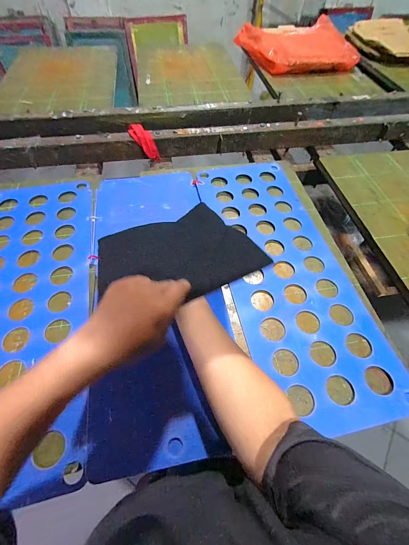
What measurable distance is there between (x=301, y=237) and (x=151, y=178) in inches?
14.62

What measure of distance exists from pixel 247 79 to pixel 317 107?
5.349 feet

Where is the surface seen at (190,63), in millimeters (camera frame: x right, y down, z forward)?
(-56, -821, 991)

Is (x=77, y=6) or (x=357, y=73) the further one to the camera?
(x=77, y=6)

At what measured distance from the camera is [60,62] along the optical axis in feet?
2.87

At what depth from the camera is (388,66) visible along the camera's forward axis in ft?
3.38

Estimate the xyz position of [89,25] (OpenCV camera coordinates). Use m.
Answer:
(-0.845, -1.813, 1.850)

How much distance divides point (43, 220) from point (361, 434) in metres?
1.37

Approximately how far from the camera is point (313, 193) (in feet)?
2.34

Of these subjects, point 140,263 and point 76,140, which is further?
point 76,140

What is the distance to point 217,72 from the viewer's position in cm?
95.5

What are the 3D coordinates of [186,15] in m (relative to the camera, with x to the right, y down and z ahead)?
(-0.140, -1.987, 1.943)

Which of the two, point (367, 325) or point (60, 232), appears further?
point (60, 232)

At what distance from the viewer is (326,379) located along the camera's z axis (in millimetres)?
377

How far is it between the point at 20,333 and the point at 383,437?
1.40m

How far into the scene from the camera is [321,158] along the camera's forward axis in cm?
67.8

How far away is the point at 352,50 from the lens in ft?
3.29

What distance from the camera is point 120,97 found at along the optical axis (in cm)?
202.9

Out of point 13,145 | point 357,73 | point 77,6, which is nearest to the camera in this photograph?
point 13,145

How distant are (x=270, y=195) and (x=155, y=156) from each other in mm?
317

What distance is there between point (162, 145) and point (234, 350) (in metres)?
0.58

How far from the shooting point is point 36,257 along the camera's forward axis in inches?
18.97

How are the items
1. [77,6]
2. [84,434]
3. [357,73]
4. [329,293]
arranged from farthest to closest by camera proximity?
[77,6] → [357,73] → [329,293] → [84,434]
